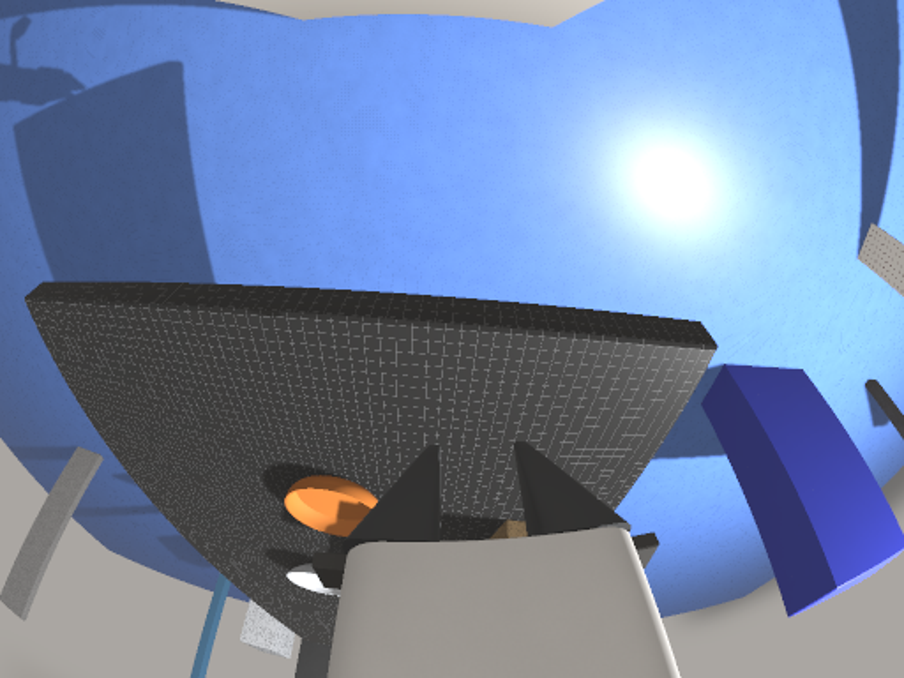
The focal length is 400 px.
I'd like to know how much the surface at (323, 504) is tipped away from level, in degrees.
About 1 degree.
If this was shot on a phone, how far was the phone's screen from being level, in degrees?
About 37 degrees.
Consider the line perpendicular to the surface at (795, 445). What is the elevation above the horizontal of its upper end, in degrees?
About 0 degrees.
